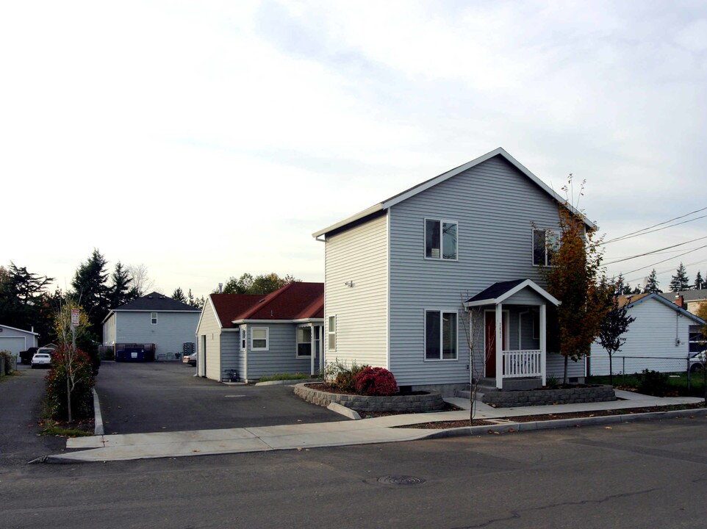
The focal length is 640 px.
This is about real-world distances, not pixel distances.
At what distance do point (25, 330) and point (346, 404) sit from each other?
61.5m

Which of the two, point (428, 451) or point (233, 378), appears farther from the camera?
point (233, 378)

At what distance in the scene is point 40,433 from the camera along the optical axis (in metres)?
13.5

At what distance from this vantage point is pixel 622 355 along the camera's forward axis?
30375 millimetres

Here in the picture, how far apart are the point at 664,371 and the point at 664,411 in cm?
1565

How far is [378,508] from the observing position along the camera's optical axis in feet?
25.6

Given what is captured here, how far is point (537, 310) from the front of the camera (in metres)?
21.3

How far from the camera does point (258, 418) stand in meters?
16.2

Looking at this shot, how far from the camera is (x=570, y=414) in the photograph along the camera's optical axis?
658 inches

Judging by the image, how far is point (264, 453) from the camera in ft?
39.2

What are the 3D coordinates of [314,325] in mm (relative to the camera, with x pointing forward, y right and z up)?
(28922, -1770, -2730)

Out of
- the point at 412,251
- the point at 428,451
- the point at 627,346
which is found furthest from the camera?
the point at 627,346

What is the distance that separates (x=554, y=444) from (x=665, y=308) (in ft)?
74.5

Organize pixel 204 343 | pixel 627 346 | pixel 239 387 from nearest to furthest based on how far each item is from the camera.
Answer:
pixel 239 387
pixel 627 346
pixel 204 343

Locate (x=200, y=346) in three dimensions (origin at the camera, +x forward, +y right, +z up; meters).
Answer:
(37.34, -8.91, -4.76)

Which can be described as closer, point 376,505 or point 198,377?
point 376,505

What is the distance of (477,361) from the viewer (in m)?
20.4

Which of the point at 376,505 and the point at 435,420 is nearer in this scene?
the point at 376,505

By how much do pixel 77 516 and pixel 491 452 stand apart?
724 cm

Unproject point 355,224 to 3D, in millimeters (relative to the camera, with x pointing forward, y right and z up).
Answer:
(21547, 62, 1343)

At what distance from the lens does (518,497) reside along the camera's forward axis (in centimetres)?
830

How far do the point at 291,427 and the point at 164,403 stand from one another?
551 cm

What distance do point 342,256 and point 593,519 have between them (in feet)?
52.4
